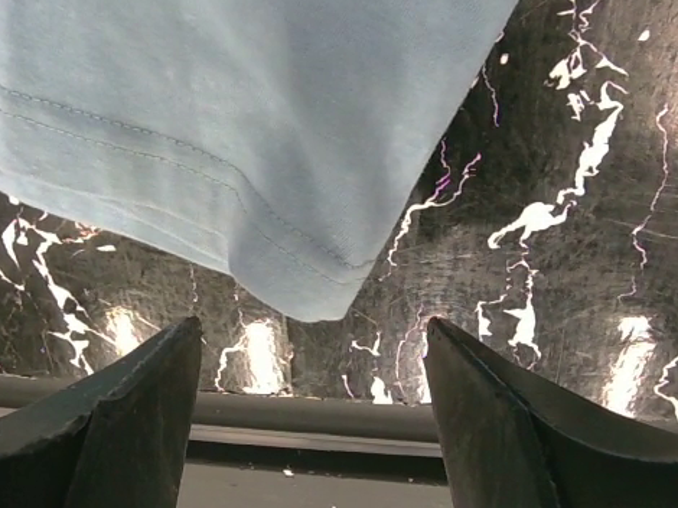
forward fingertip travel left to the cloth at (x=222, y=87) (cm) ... 5
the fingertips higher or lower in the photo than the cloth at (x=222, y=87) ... lower
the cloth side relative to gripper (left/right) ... left
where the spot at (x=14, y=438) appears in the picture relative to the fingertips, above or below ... below
